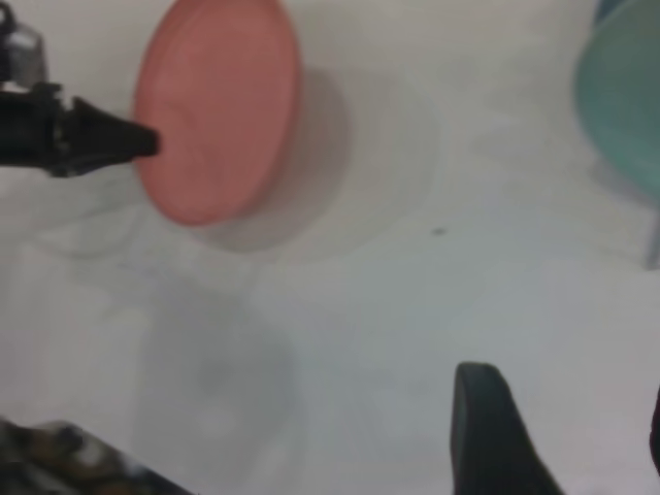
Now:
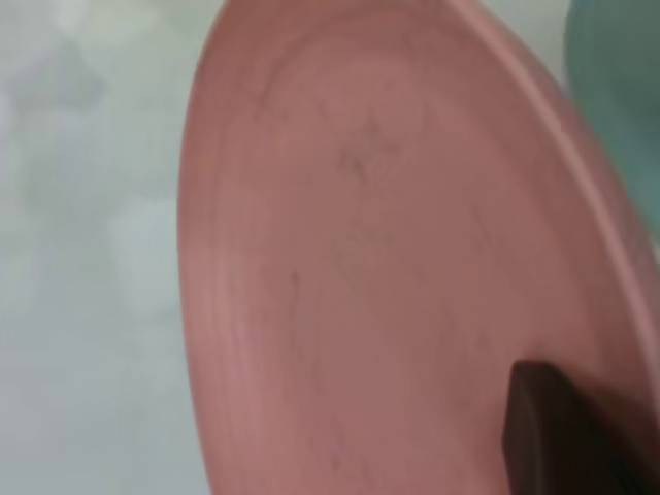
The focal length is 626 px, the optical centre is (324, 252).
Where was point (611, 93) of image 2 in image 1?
[615, 118]
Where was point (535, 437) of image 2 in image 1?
on the gripper
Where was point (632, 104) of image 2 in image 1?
[632, 121]
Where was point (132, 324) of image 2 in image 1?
[318, 386]
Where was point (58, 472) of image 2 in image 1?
out of view
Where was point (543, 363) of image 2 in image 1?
moved
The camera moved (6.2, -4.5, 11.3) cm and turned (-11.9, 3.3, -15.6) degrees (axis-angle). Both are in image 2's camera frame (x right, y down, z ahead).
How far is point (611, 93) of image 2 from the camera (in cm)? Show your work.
In image 1: (615, 118)
Lens distortion: small
Without the rotation = (615, 118) rotated by (11.9, -3.3, 15.6) degrees = (630, 65)
Parallax in y = 65 − 93 = -28 px
Pixels from centre = 65 − 252 = -187 px
Depth = (focal length × move down − pixels from centre × move ahead) ÷ parallax = (626 × (-4.5) − (-187) × 11.3) ÷ (-28) = (-2817 − (-2113.1)) ÷ (-28) = -703.9 ÷ (-28) = 25.1 cm
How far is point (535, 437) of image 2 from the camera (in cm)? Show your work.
In image 1: it moves with the camera, so can't triangulate
Depth ≈ 9.9 cm
